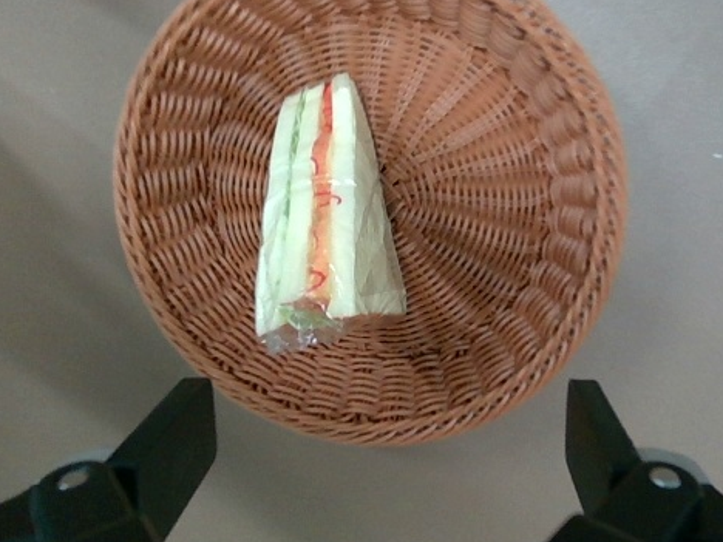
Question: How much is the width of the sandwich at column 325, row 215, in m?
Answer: 0.065 meters

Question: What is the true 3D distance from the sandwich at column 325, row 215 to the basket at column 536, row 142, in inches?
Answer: 5.4 inches

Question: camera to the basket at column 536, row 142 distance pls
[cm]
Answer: 35.8 centimeters

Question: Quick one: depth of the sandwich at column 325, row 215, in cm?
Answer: 29.5 centimeters

